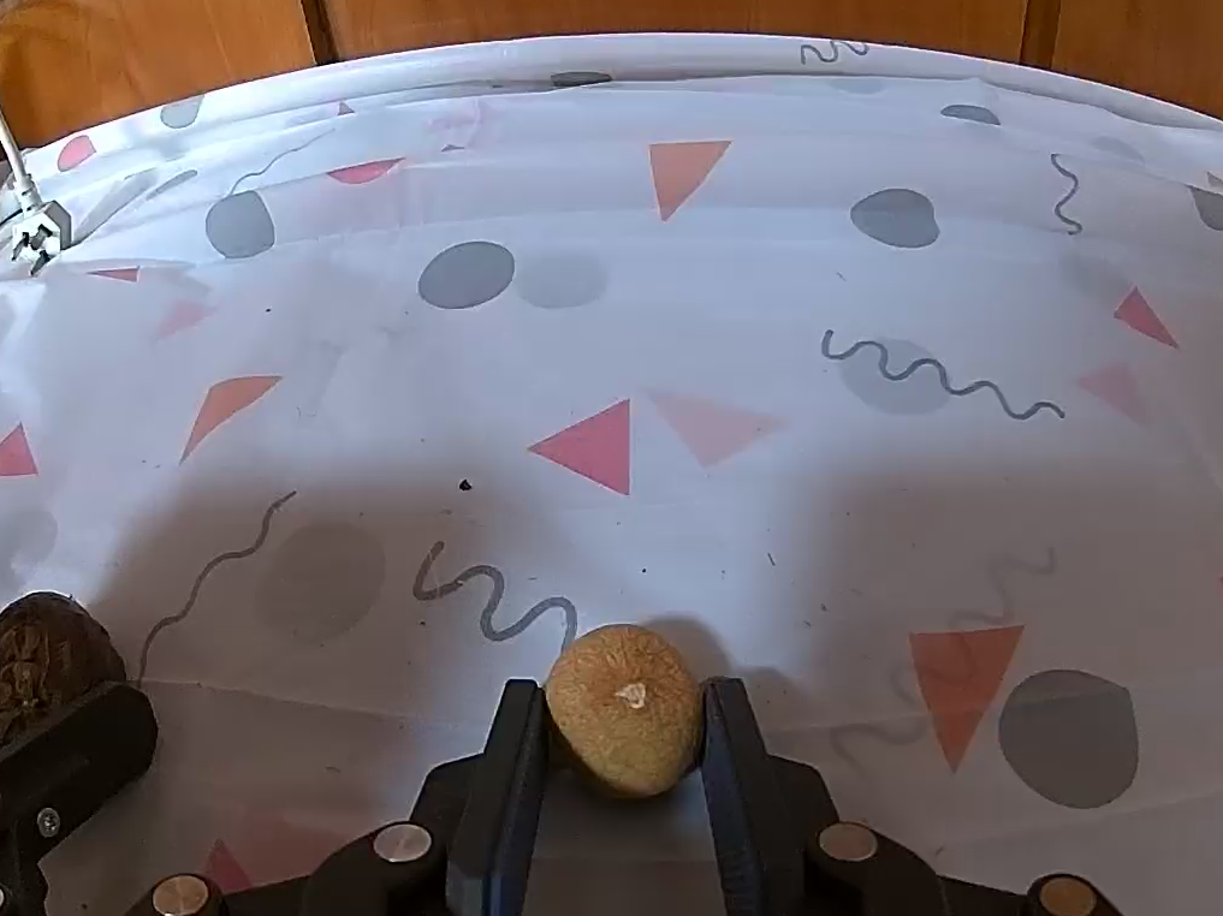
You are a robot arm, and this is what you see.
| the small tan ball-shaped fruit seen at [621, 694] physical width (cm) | 2.2 |
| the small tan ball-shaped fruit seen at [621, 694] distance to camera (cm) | 10.8 |
